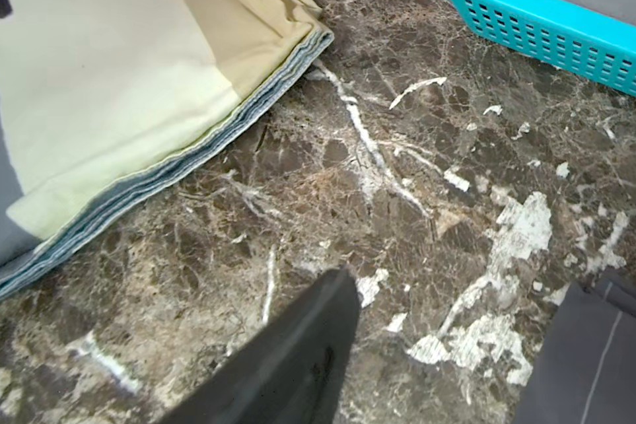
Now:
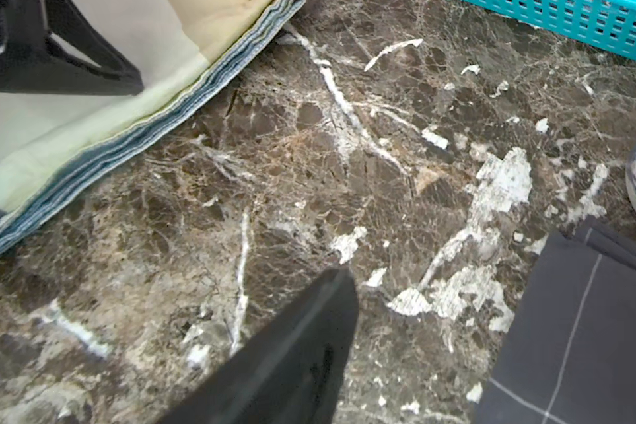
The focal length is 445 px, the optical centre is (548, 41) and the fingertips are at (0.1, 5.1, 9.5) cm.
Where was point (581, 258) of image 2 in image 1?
[601, 314]
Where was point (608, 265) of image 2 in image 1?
[628, 323]
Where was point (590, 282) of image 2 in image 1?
[609, 339]
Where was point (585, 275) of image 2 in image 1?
[605, 332]
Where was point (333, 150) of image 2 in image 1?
[357, 189]
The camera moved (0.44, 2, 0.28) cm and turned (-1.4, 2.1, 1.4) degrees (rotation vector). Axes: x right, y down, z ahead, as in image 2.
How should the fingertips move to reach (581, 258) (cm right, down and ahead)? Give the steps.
Same point in image 1: (601, 314)
Lens distortion: small, but non-square pixels can throw off triangulation
Estimated depth ~ 23.0 cm
Right of the camera ~ 1.7 cm
Down from the camera ~ 10.5 cm
From the fingertips = (right, down, depth) - fingertips = (1.7, 10.5, 23.0) - (0.1, 5.1, 9.5) = (1.6, 5.4, 13.5) cm
Is that point where the fingertips would close? no
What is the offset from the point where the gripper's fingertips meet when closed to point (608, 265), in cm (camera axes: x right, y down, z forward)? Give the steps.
Same point in image 1: (628, 323)
Lens distortion: small, but non-square pixels can throw off triangulation
Estimated depth ~ 23.1 cm
Right of the camera ~ 3.1 cm
Down from the camera ~ 10.9 cm
From the fingertips = (right, down, depth) - fingertips = (3.1, 10.9, 23.1) - (0.1, 5.1, 9.5) = (3.0, 5.8, 13.6) cm
Is that point where the fingertips would close? no
